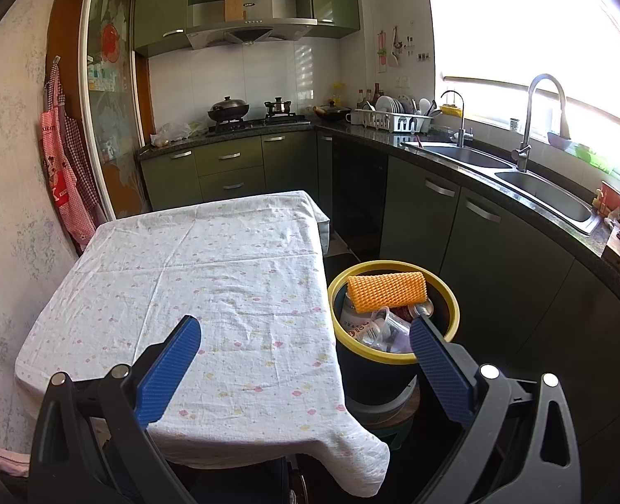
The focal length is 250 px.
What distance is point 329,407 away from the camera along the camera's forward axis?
0.725ft

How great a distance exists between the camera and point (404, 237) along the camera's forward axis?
3.231 ft

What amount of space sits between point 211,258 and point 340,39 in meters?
2.337

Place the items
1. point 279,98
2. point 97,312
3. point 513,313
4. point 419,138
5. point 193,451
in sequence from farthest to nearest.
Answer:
1. point 279,98
2. point 419,138
3. point 513,313
4. point 97,312
5. point 193,451

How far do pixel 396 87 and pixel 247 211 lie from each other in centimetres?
152.7

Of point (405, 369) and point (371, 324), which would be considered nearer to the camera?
point (405, 369)

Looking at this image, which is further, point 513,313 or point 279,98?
point 279,98

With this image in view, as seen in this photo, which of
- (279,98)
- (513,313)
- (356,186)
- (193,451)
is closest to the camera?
(193,451)

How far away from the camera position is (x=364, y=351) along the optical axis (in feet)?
1.060

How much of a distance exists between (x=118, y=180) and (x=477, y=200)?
5.443 feet

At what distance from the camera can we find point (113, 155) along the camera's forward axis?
1036 millimetres

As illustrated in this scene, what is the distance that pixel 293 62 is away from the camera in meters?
1.732

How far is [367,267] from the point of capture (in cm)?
48.3

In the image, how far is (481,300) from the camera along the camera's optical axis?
0.627 meters

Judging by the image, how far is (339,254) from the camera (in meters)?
1.621

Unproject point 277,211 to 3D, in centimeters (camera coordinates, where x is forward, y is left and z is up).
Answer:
(58.4, 7.5, 9.5)

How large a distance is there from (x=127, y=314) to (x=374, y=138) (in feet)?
3.644

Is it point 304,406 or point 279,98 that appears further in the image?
point 279,98

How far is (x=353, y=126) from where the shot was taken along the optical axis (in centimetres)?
147.4

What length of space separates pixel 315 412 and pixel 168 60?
2398mm

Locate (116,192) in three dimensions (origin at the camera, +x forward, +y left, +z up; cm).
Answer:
(107.1, 106.3, 32.5)

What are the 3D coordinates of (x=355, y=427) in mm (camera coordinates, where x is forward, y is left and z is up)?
(220, -50, -187)

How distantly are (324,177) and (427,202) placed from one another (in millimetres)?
1031
